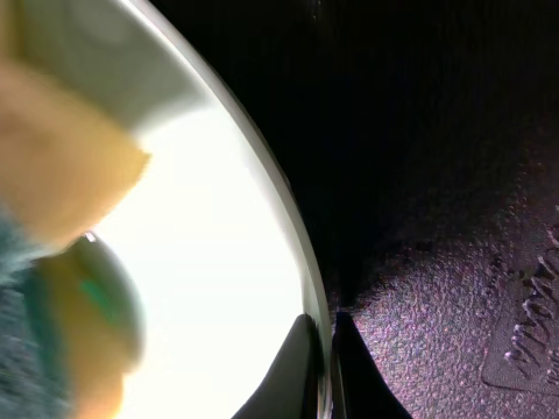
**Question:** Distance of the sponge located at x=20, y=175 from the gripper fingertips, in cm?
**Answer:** Approx. 8.5 cm.

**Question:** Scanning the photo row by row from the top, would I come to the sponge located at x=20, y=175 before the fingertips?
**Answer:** Yes.

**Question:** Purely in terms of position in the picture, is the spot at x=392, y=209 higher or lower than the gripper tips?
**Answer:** Higher.

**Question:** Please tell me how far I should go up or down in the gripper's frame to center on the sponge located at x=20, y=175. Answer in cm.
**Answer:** 4.0 cm up.

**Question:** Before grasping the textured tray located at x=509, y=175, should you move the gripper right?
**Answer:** Yes.

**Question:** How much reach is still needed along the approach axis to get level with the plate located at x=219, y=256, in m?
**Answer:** Approx. 0.011 m.

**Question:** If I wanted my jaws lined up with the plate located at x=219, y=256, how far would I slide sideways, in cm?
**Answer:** 2.5 cm to the left.

